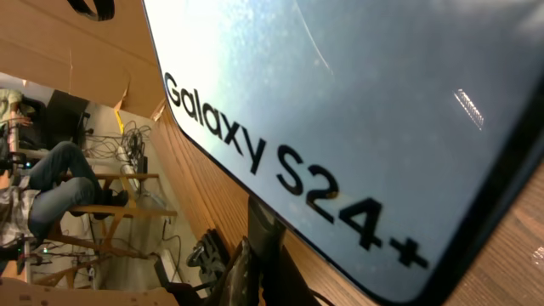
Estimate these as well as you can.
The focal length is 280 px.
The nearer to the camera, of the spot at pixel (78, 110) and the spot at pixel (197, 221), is the spot at pixel (197, 221).
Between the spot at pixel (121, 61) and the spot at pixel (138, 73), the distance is 4.9 cm.
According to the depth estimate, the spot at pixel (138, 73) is 69.2 cm from the camera.
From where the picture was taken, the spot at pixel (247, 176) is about 5.6 cm away.
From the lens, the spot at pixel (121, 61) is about 65.2 cm away.
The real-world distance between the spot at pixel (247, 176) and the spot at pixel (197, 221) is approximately 58.4 cm.
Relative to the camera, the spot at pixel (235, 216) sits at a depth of 53.5 cm.
